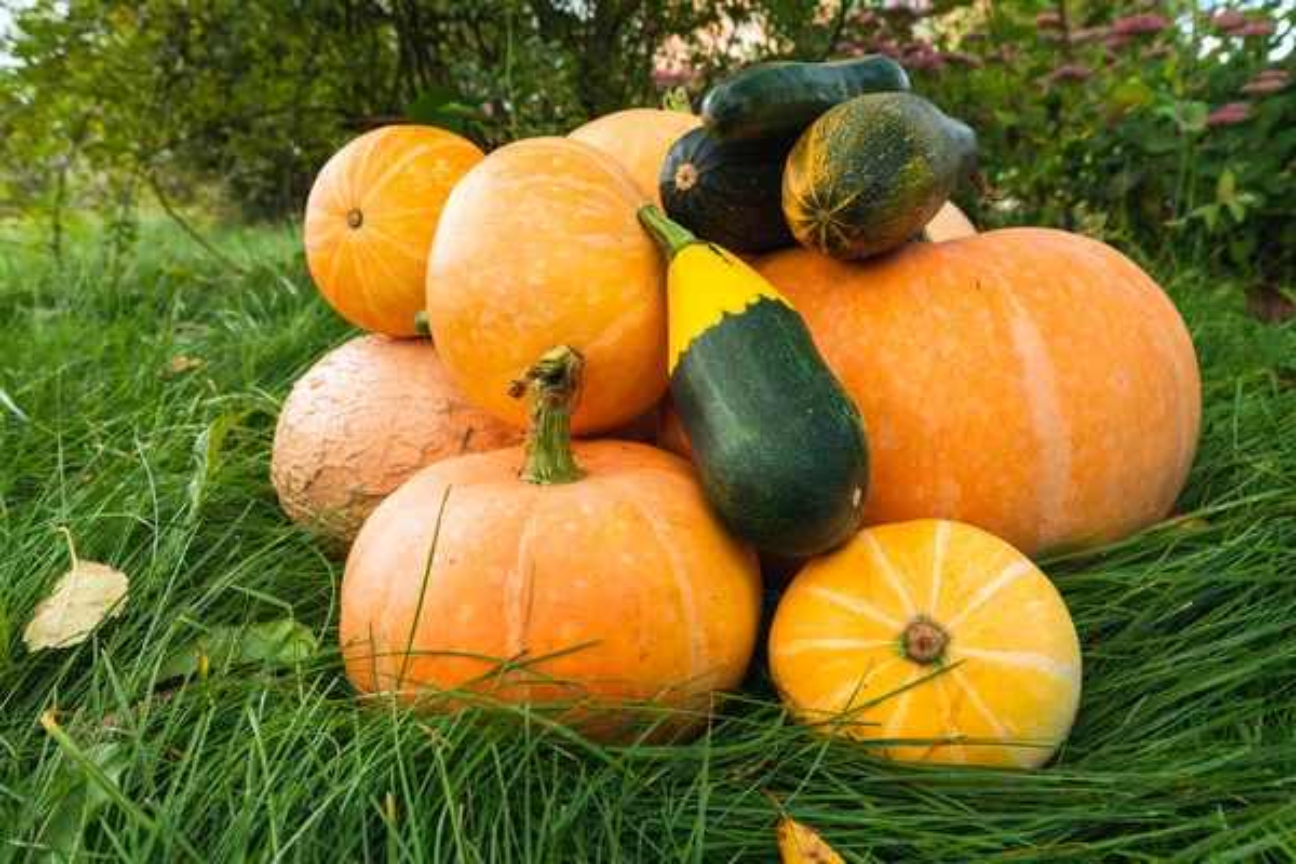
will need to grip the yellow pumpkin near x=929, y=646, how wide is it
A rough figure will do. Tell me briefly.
The real width of the yellow pumpkin near x=929, y=646 is roughly 20cm.
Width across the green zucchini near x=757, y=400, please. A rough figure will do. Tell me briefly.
In reality, the green zucchini near x=757, y=400 is 11cm wide.
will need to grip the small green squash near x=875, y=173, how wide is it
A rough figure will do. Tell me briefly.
A grasp on the small green squash near x=875, y=173 requires a jaw opening of about 11cm.
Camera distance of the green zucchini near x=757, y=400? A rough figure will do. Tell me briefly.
Relative to the camera, the green zucchini near x=757, y=400 sits at a depth of 94cm.
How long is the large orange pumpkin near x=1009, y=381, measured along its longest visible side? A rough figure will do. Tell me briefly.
End to end, the large orange pumpkin near x=1009, y=381 spans about 36cm.
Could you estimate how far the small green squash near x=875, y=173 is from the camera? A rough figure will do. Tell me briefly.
The estimated depth of the small green squash near x=875, y=173 from the camera is 98cm.
